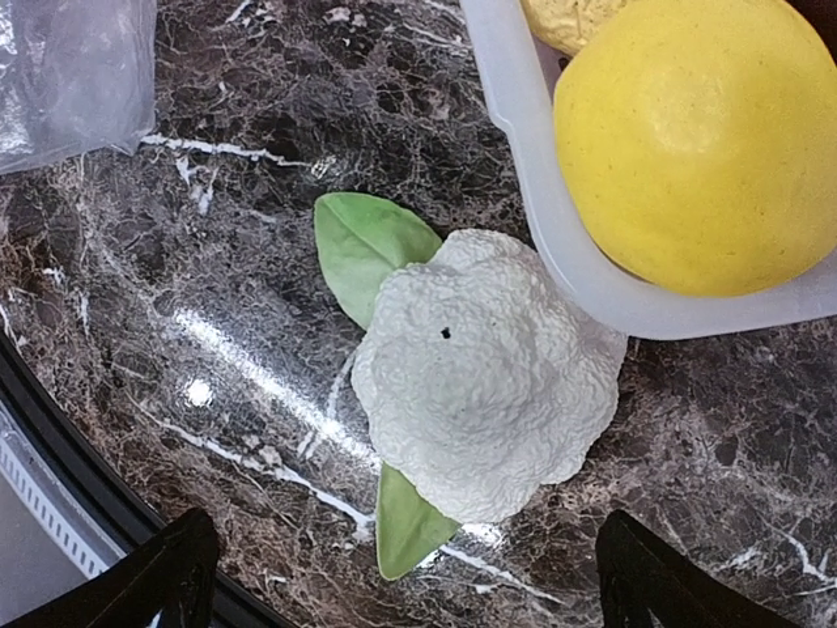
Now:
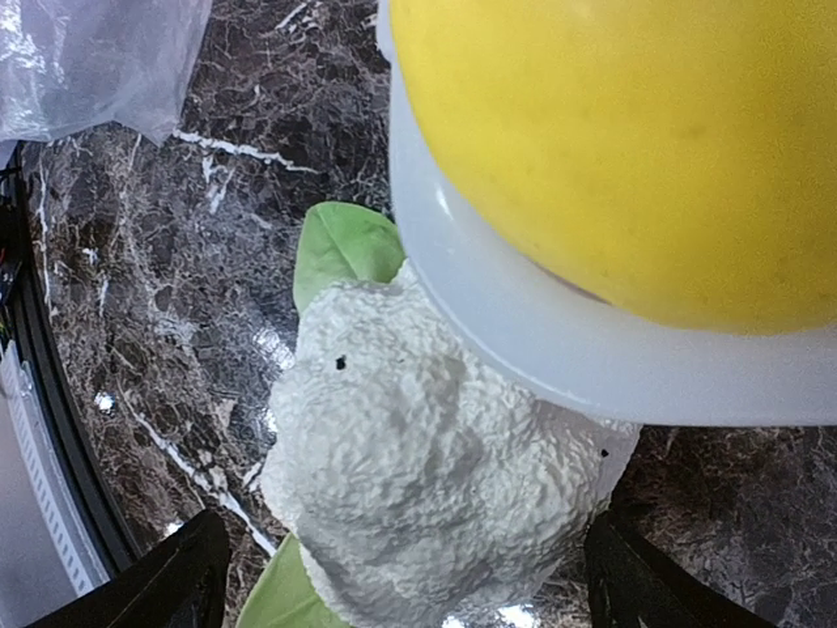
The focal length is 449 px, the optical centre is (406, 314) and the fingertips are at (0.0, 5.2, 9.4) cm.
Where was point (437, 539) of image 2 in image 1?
[537, 437]
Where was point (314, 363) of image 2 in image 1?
[409, 336]
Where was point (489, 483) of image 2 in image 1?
[561, 391]
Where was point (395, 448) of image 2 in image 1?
[510, 381]
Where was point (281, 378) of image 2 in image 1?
[377, 353]
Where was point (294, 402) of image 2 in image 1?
[405, 369]
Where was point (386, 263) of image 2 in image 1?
[409, 243]
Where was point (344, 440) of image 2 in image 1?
[476, 385]
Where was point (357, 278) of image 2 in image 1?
[388, 259]
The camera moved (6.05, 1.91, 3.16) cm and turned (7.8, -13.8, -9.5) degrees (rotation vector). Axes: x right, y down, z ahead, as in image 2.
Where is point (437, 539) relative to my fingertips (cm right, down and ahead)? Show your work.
Same point in image 1: (537, 437)
Lens distortion: large, but it mostly cancels out here
With the camera's turn undone = (537, 437) rotated by (-7.8, 13.8, 9.5) degrees = (644, 557)
Shift in x = 644 − 437 = 207 px
Pixels from centre = 644 − 406 = 238 px
Depth = (focal length × move right − pixels from centre × move ahead) ÷ shift = (449 × 6.05 − 238 × 3.16) ÷ 207 = (2716.45 − 752.08) ÷ 207 = 1964.37 ÷ 207 = 9.5 cm
Right of the camera ≈ 0.7 cm
Down from the camera ≈ 5.2 cm
From the fingertips = (right, down, depth) − fingertips = (0.7, 5.2, 9.5) − (0.0, 5.2, 9.4) = (0.7, 0.0, 0.1) cm
If I closed now, would that point be between the fingertips? yes
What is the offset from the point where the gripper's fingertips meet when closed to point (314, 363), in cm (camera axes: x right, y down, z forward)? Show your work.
Same point in image 1: (409, 336)
Lens distortion: small
With the camera's turn undone = (409, 336) rotated by (-7.8, 13.8, 9.5) degrees = (511, 409)
Shift in x = 511 − 314 = 197 px
Pixels from centre = 511 − 406 = 105 px
Depth = (focal length × move right − pixels from centre × move ahead) ÷ shift = (449 × 6.05 − 105 × 3.16) ÷ 197 = (2716.45 − 331.8) ÷ 197 = 2384.65 ÷ 197 = 12.1 cm
Right of the camera = (x − centre x) × depth ÷ focal length = (314 − 406) × 12.1 ÷ 449 = -2.5 cm
Down from the camera = (y − centre y) × depth ÷ focal length = (363 − 314) × 12.1 ÷ 449 = 1.3 cm
From the fingertips = (right, down, depth) − fingertips = (-2.5, 1.3, 12.1) − (0.0, 5.2, 9.4) = (-2.5, -3.9, 2.7) cm
If I closed now, would that point be between the fingertips? no
